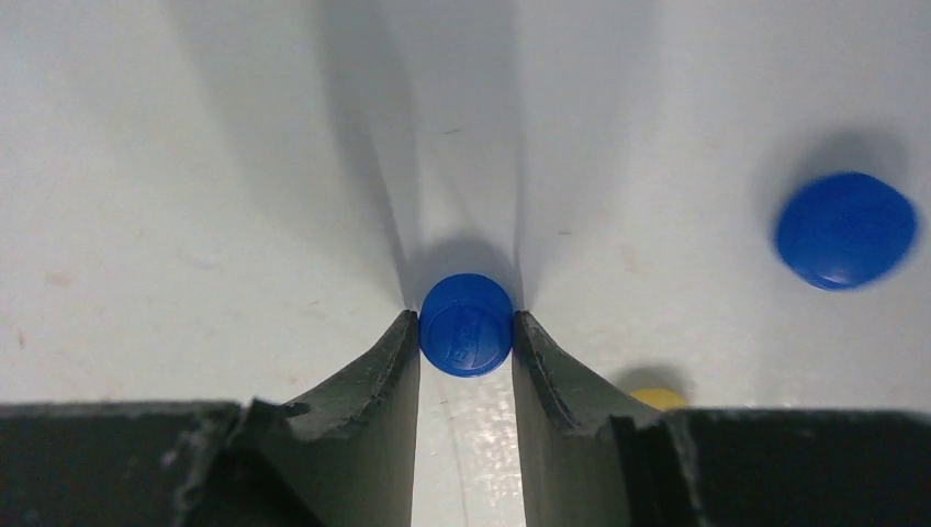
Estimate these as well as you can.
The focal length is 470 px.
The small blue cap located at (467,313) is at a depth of 140 millimetres.
